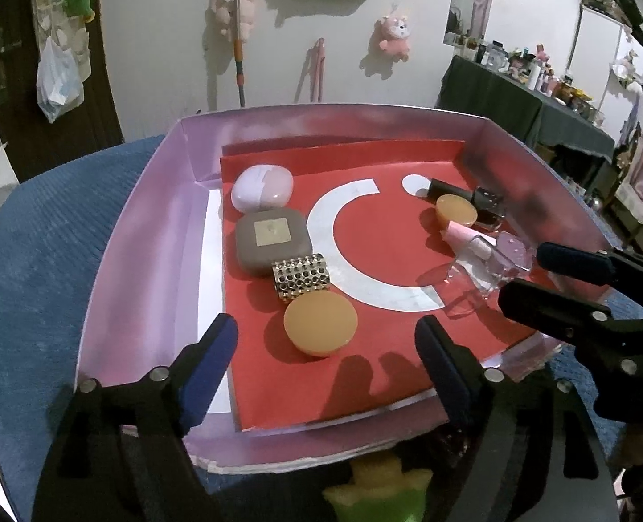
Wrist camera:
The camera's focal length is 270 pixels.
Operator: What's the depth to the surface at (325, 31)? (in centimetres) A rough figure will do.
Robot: about 96cm
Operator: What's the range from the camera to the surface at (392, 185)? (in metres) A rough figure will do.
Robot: about 0.25m
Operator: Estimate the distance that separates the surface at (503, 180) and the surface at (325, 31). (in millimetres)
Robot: about 1237mm
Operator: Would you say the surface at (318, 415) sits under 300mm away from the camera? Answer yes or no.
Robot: yes
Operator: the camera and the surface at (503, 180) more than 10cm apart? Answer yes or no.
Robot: yes
